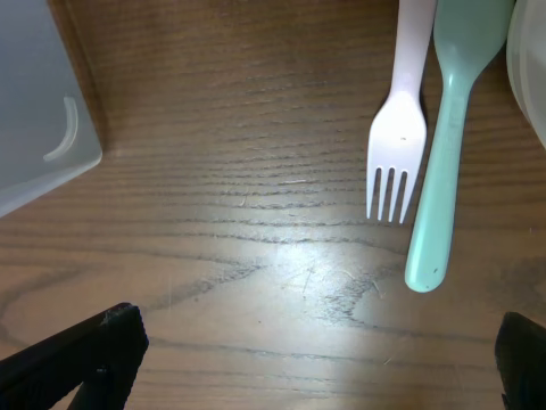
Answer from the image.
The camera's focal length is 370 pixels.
Relative to the camera, the white fork sits at a depth of 16.6 centimeters.
The left/right displacement of the white fork relative to the tool tip is 3.7 centimeters to the right.
In the wrist camera image, the vertical offset of the white fork from the gripper's pointing line is 3.1 centimeters up.
